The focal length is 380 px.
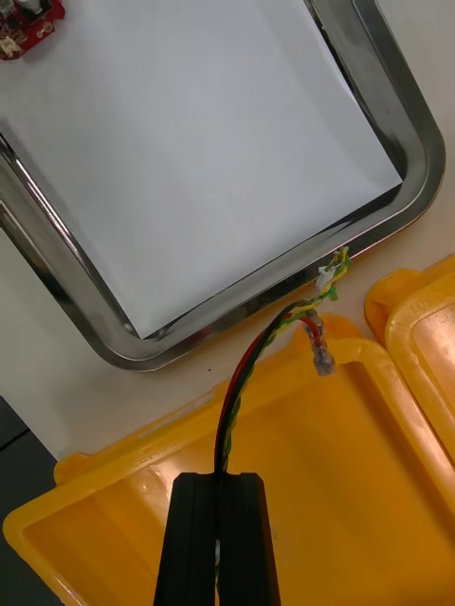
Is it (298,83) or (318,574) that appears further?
(318,574)

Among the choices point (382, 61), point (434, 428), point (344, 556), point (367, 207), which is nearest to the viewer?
point (382, 61)

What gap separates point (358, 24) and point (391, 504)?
35.0 centimetres

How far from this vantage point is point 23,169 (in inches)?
10.38

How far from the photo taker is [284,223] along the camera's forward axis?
10.11 inches

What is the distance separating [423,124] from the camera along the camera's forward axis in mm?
209

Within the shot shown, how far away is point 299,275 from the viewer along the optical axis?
23.9 centimetres

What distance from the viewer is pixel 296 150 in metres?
0.244

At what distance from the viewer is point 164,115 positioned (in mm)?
246

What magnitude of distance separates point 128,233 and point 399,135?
188 mm

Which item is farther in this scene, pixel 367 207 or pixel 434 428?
pixel 367 207

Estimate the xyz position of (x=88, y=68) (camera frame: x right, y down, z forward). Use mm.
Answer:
(-86, -153, 242)

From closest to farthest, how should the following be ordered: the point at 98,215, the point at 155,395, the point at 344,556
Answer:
the point at 98,215
the point at 155,395
the point at 344,556

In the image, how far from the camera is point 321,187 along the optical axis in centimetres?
24.8

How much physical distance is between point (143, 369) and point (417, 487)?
0.247 meters

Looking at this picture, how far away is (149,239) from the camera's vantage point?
0.269 metres

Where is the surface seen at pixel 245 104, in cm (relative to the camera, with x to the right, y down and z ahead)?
(1.7, -12.8, 23.9)

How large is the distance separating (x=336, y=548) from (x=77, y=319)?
0.990ft

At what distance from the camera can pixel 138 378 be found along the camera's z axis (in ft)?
1.006

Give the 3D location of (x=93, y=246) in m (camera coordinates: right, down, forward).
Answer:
(-0.093, -0.041, 0.275)

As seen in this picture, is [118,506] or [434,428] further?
[118,506]

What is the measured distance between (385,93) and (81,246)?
221 millimetres

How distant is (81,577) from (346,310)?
0.980ft
